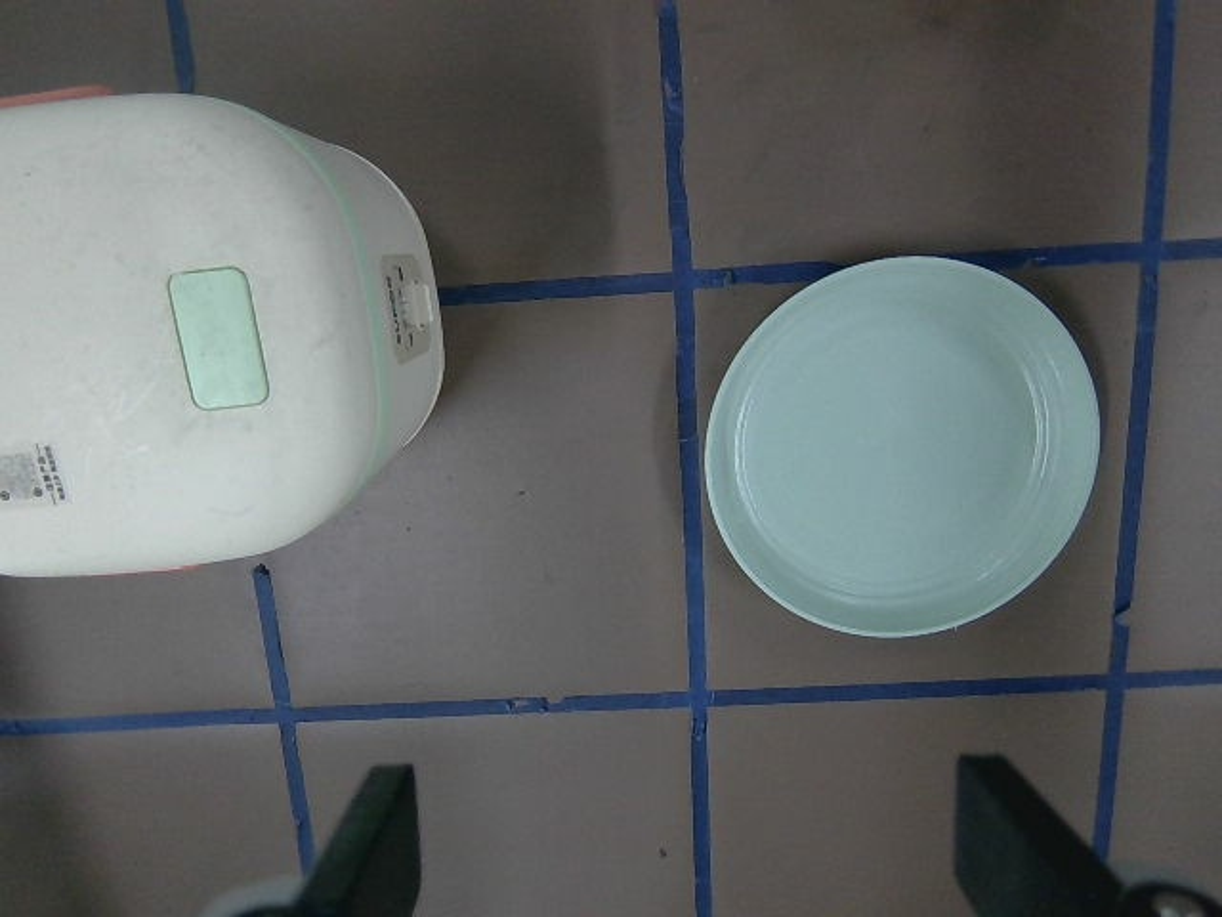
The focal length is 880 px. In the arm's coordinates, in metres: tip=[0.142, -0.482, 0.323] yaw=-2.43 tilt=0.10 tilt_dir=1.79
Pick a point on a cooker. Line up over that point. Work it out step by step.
Cooker: pixel (210, 344)
Spot straight below the gripper: (666, 457)
Gap right in the picture ~ -0.150 m
Gap up in the picture ~ 0.074 m
Picture right, in the arm's axes = (cos(yaw), sin(yaw)) = (cos(-2.43), sin(-2.43)) = (-0.757, -0.653)
Picture up, in the arm's axes = (-sin(yaw), cos(yaw)) = (0.653, -0.757)
Move = gap right * picture right + gap up * picture up = -0.150 * (-0.757, -0.653) + 0.074 * (0.653, -0.757) = (0.162, 0.042) m
Goal = tip + move = (0.142, -0.482) + (0.162, 0.042) = (0.304, -0.440) m
Length of the move = sqrt(0.162**2 + 0.042**2) = 0.167 m
Lined up before moving (within 0.02 m)? 0.167 >= 0.02, so no
